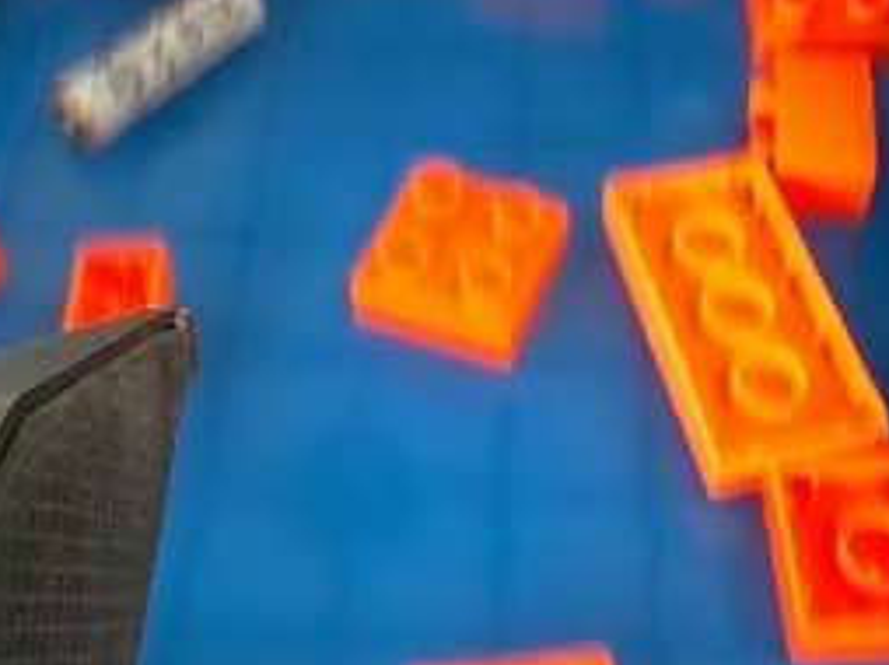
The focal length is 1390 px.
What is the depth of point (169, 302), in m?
0.245
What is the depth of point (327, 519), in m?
0.220
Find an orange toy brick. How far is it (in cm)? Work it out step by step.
Location: (768, 379)
Endpoints: (653, 345), (822, 277)
Apparent span = √((822 - 653)² + (345 - 277)²) = 182 px
Actual span ≈ 3.1 cm
Distance = focal length · actual span / apparent span = 1390 · 3.1 / 182 = 23.7 cm
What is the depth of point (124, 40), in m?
0.274
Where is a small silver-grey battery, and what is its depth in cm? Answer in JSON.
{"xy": [113, 89], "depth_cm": 26.7}
